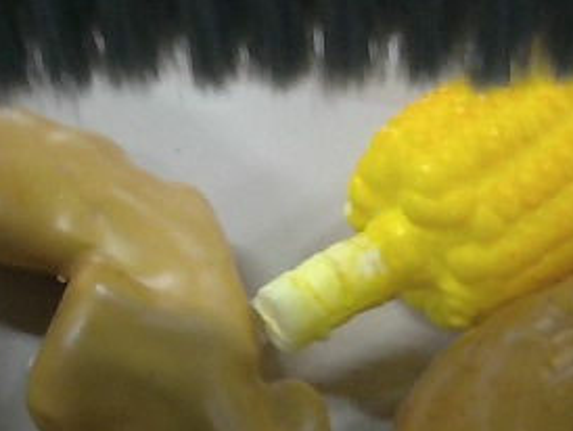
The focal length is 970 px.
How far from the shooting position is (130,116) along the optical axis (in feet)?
0.791

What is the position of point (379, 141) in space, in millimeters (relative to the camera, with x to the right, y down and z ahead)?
(18, -14, 189)

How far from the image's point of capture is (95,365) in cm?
17.2

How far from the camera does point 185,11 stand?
86 mm

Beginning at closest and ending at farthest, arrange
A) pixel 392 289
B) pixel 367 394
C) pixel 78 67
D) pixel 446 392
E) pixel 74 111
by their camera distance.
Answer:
1. pixel 78 67
2. pixel 446 392
3. pixel 392 289
4. pixel 367 394
5. pixel 74 111

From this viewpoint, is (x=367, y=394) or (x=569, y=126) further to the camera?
(x=367, y=394)

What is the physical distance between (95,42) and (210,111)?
157 millimetres

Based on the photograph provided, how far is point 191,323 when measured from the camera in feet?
0.583

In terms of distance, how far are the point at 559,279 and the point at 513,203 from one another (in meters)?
0.019

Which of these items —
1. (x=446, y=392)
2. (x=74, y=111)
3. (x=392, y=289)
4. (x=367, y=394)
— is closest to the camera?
(x=446, y=392)

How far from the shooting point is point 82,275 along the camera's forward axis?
0.181 m

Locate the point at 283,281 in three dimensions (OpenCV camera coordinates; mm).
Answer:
(-1, 13, 191)

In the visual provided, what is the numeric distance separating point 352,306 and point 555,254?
0.127 feet

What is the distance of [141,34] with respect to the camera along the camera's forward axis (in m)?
0.087

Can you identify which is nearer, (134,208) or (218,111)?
(134,208)

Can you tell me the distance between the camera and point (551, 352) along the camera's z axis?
6.43 inches

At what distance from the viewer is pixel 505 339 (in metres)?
0.168

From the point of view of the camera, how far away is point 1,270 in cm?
21.6

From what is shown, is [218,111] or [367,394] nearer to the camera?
[367,394]

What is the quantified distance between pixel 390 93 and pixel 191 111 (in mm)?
51

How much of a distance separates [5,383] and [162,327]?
0.164ft

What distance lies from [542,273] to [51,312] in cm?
10.3

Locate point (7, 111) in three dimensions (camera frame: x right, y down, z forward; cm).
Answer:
(-6.0, -2.2, 20.4)
